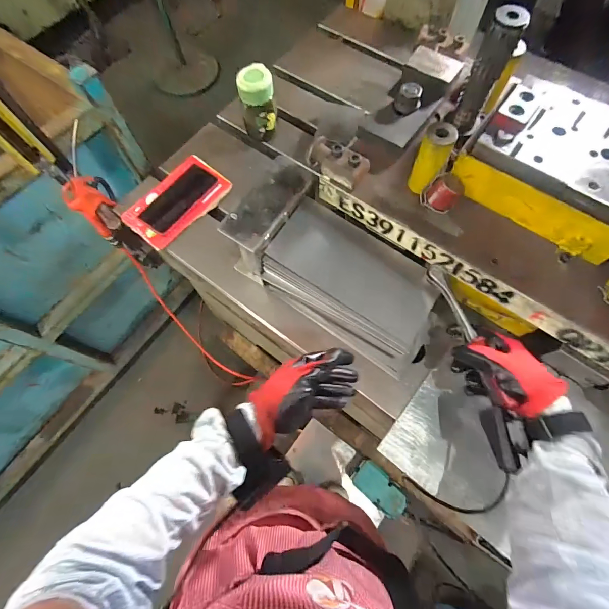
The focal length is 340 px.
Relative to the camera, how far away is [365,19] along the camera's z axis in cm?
90.8

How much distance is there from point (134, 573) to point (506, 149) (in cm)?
60.2

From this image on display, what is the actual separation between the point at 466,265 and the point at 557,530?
313mm

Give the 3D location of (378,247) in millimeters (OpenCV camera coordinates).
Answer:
(116, -89, 538)

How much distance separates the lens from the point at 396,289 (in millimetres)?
546

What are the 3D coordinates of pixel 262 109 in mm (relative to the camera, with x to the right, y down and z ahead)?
(-82, -383, 675)

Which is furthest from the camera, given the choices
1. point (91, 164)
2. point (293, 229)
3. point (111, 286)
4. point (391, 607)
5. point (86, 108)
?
point (111, 286)

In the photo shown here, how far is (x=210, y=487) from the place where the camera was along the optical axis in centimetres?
34.2

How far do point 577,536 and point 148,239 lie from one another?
0.72 meters

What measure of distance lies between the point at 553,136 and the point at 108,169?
101.3 cm

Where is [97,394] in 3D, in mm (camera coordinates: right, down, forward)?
(-891, 386, 1480)

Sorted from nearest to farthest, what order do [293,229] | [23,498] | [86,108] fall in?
1. [293,229]
2. [86,108]
3. [23,498]

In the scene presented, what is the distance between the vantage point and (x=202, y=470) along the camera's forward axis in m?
0.34

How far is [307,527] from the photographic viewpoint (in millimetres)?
459

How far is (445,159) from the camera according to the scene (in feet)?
1.52

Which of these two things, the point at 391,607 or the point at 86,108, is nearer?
the point at 391,607

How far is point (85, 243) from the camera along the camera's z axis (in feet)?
3.29

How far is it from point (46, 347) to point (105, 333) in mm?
231

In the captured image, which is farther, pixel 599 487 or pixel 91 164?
pixel 91 164

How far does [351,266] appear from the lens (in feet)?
1.77

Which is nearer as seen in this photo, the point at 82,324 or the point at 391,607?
the point at 391,607

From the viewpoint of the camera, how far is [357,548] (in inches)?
16.42

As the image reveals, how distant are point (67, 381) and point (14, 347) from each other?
0.34 metres
